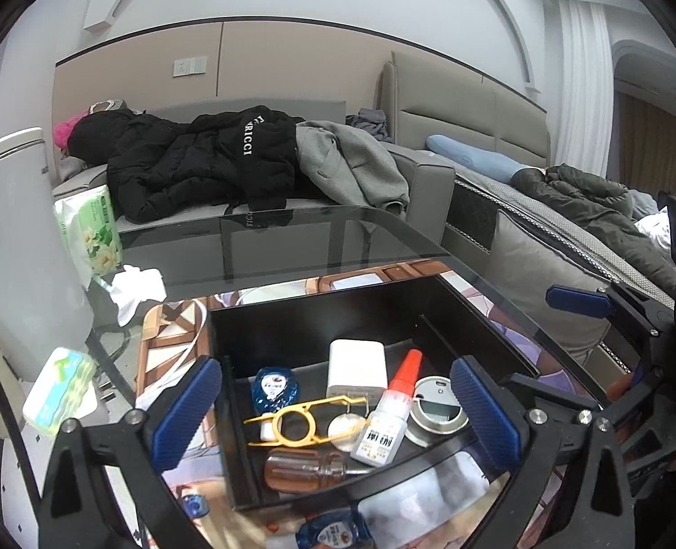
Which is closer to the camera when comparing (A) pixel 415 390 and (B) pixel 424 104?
(A) pixel 415 390

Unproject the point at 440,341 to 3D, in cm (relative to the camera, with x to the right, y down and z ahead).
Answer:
(8.4, 5.5, 21.1)

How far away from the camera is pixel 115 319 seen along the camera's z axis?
0.226m

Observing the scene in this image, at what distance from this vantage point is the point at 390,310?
215 millimetres

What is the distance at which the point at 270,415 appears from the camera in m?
0.158

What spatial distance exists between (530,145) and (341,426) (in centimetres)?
254.9

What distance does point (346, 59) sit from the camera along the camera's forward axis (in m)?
1.144

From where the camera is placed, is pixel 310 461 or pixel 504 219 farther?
pixel 504 219

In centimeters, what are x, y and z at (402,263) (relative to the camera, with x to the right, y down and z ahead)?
(9.0, -1.5, 37.7)

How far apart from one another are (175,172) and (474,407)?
0.841 m

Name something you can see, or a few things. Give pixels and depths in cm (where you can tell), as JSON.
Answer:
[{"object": "crumpled white tissue", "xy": [137, 288], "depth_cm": 25.3}, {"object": "green tissue pack", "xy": [92, 230]}, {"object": "grey hoodie", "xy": [352, 163], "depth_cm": 85.8}, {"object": "black puffer jacket", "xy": [195, 158], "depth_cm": 68.9}]

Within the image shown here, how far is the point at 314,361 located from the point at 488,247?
3.066 feet

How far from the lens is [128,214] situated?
0.614m

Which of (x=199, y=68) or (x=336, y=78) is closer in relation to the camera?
(x=199, y=68)

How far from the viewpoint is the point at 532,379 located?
0.322 ft

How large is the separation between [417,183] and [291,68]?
93.5 cm

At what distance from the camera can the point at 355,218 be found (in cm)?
52.6

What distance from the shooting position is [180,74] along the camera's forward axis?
2.998 feet
